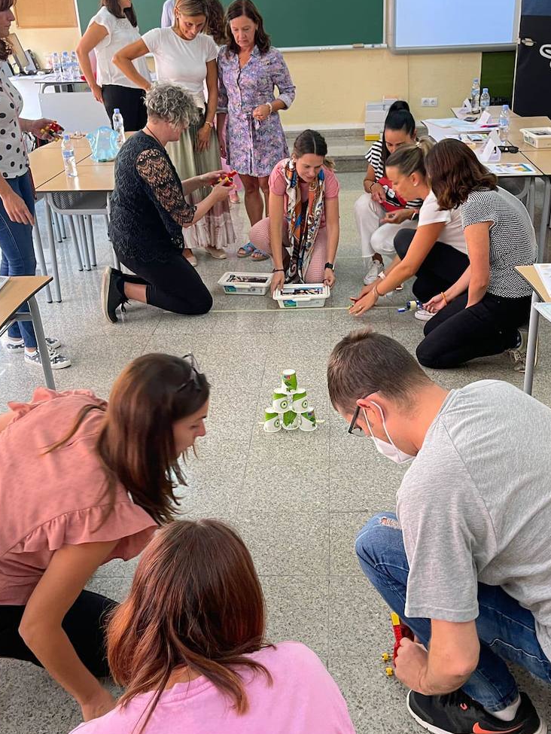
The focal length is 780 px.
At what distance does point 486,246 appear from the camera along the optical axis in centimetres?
329

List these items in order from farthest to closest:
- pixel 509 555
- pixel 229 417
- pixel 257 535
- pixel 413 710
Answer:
1. pixel 229 417
2. pixel 257 535
3. pixel 413 710
4. pixel 509 555

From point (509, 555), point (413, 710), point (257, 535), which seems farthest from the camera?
point (257, 535)

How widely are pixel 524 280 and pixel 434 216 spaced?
0.53 m

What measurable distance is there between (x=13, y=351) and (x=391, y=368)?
293 cm

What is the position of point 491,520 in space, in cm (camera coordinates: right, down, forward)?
(39, 28, 141)

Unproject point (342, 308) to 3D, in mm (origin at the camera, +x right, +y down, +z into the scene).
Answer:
(372, -328, 4337)

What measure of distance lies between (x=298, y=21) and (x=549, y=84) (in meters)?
2.42

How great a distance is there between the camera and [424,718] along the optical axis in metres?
1.88

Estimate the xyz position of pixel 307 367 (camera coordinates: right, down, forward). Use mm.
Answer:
(152, 3, 3672)

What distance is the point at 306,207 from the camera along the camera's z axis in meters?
4.29

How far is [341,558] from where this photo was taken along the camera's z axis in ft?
7.97

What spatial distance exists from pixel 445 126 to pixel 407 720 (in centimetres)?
442

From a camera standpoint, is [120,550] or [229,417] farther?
[229,417]

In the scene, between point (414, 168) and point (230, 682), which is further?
point (414, 168)

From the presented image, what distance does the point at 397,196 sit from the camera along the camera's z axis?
4395 millimetres

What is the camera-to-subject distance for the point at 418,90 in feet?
24.8

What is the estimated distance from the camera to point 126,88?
212 inches

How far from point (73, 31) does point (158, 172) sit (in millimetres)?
4541

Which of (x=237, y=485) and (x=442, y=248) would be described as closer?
(x=237, y=485)

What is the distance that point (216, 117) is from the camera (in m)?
5.22

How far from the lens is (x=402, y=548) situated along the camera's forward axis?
1794mm

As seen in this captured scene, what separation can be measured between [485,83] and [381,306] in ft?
14.0
